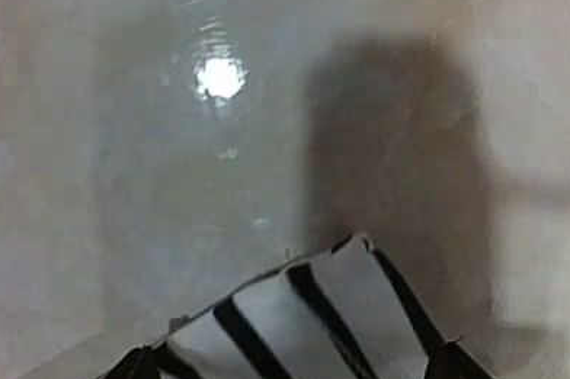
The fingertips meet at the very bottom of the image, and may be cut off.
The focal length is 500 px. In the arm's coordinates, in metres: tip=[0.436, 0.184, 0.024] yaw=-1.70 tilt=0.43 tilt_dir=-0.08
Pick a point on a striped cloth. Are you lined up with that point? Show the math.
Striped cloth: pixel (300, 373)
Where the gripper would land: (294, 344)
Offset right in the image ≈ 0.001 m
Offset up in the image ≈ -0.008 m
Image right, in the arm's axes = (cos(yaw), sin(yaw)) = (cos(-1.70), sin(-1.70)) = (-0.129, -0.992)
Image up, in the arm's axes = (-sin(yaw), cos(yaw)) = (0.992, -0.129)
Move = offset right · image right + offset up · image up = 0.001 · (-0.129, -0.992) + (-0.008) · (0.992, -0.129) = (-0.008, 0.000) m
Target = tip + move = (0.436, 0.184) + (-0.008, 0.000) = (0.428, 0.184) m
Distance to move = √((-0.008)² + 0.000²) = 0.008 m
Lined up (within 0.02 m)? 0.008 < 0.02, so yes
